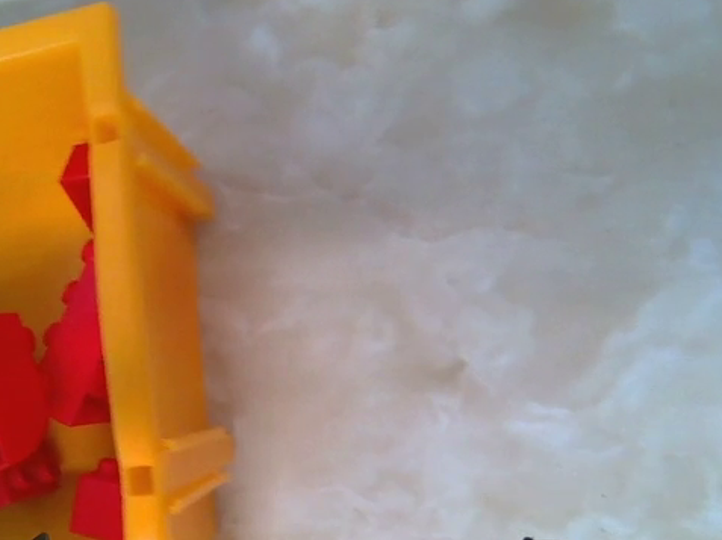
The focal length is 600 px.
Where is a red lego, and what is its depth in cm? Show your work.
Position in the image: (99, 518)
Endpoints: (96, 468), (96, 539)
Size in pixels = 539 - 468 = 71 px
Real size ≈ 2.2 cm
Depth = focal length * real size / size in pixels = 600 * 2.2 / 71 = 18.6 cm
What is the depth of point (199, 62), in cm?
23.0
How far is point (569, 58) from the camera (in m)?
0.20
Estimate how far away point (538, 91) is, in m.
0.20
